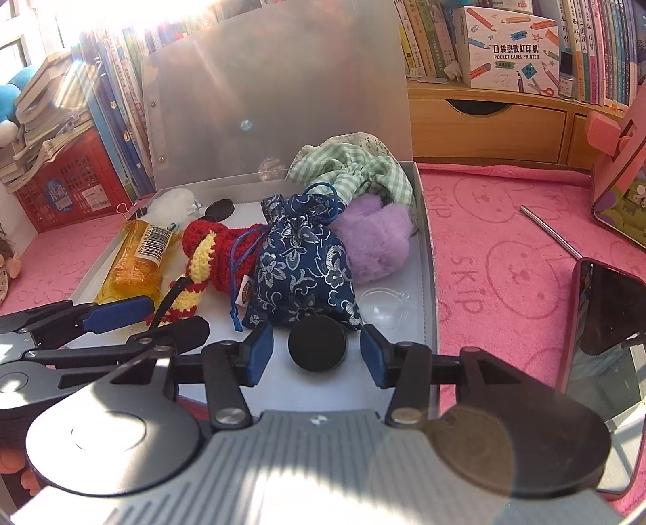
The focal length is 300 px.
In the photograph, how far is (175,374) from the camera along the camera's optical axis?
81mm

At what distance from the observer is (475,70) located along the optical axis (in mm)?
244

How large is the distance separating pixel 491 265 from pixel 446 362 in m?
0.150

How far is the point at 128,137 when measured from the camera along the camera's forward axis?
0.340m

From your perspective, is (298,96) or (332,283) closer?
(332,283)

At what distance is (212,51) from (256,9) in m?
0.071

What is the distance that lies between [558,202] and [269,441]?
33.3 cm

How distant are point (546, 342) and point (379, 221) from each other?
14.0 cm

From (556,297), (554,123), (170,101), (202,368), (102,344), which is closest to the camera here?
(202,368)

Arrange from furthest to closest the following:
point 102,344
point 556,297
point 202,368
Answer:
1. point 102,344
2. point 556,297
3. point 202,368

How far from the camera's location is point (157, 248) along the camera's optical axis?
0.229m

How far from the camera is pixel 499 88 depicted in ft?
0.815

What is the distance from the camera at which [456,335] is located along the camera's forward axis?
0.170 m

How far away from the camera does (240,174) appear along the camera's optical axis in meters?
0.332

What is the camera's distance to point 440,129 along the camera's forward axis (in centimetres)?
29.1

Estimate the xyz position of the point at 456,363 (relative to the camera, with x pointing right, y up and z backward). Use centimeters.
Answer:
(4.3, -3.4, -8.4)

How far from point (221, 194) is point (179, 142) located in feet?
0.311

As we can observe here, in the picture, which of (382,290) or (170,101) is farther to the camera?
(170,101)

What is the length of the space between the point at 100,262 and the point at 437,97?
394 millimetres

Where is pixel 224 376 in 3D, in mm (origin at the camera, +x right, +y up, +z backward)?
(-26, -33, -75)

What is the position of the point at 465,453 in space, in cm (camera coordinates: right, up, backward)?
(2.7, -3.6, -4.2)

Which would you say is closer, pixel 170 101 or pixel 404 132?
pixel 404 132

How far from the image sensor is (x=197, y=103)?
30.3 centimetres
